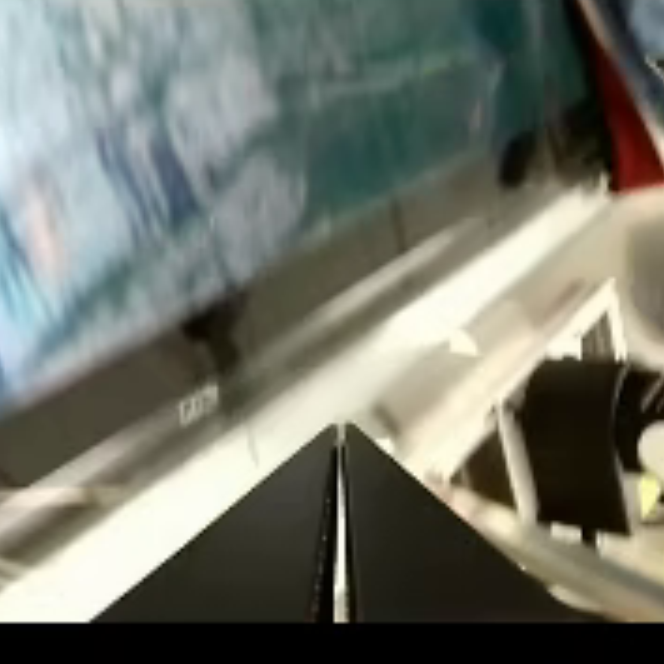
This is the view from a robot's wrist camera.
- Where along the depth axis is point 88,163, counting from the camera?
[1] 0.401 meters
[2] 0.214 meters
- 1
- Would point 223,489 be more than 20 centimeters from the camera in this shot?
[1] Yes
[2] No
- 1
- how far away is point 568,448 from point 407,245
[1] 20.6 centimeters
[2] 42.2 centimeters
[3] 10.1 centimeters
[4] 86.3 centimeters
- 1
